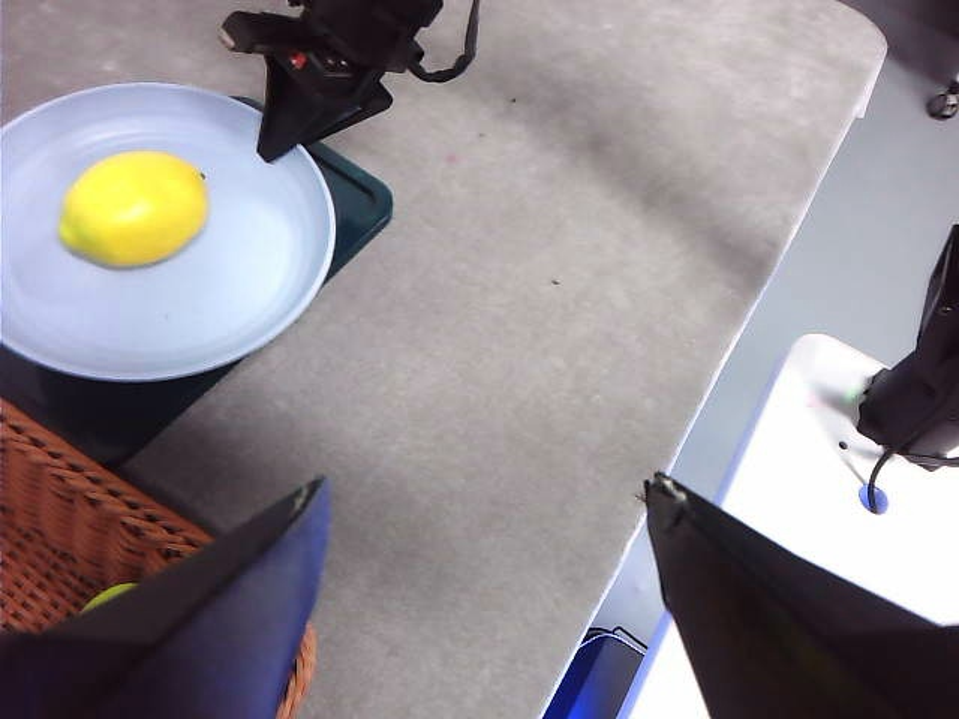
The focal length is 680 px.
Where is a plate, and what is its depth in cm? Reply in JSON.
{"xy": [227, 300], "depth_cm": 42.7}
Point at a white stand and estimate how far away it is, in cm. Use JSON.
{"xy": [839, 435], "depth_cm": 45.0}
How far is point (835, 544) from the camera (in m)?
0.41
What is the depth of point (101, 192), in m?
0.39
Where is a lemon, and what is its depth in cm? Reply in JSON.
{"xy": [132, 207], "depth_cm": 38.9}
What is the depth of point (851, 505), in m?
0.42
